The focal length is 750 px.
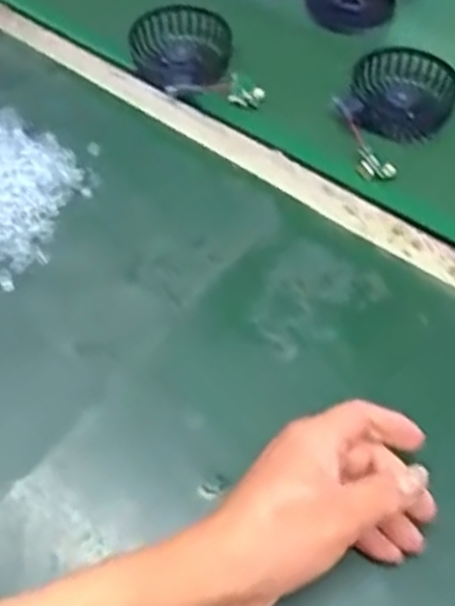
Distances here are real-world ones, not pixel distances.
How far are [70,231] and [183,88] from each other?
160 millimetres

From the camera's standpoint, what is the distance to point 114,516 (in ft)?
1.440

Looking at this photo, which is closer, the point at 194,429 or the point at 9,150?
the point at 194,429

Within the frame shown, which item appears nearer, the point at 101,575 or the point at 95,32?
the point at 101,575

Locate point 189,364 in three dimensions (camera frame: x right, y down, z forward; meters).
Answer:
(-0.024, 0.039, 0.483)

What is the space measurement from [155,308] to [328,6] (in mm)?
382

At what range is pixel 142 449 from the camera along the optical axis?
0.459 meters

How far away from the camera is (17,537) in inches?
16.83

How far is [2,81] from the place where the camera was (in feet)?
2.022

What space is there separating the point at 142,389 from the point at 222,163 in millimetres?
200

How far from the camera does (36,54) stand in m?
0.639

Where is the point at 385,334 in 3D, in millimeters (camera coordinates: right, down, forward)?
(103, 20, 487)

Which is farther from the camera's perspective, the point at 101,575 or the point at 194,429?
the point at 194,429

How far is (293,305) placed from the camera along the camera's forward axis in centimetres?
50.7

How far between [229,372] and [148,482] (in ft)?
0.276

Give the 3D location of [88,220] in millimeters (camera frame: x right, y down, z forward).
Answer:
(-102, -61, 546)

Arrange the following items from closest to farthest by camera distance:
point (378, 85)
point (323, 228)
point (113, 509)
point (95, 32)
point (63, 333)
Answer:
point (113, 509)
point (63, 333)
point (323, 228)
point (378, 85)
point (95, 32)

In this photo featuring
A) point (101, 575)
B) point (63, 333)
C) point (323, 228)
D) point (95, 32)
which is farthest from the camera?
point (95, 32)

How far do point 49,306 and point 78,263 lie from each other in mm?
37

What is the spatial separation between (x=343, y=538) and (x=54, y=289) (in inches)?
10.31

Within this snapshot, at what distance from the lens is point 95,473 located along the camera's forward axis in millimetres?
451

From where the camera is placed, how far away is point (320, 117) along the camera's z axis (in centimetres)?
73.3

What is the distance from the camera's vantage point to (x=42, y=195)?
551 mm
